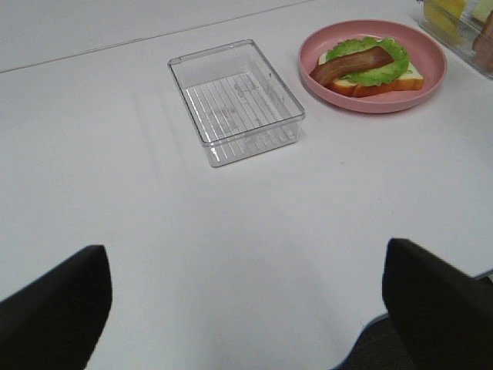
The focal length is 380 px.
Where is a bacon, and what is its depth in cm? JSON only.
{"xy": [375, 57], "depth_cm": 55.0}
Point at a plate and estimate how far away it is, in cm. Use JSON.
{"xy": [427, 54], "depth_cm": 57.4}
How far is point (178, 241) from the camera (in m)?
0.409
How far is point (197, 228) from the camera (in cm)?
41.8
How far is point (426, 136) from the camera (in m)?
0.493
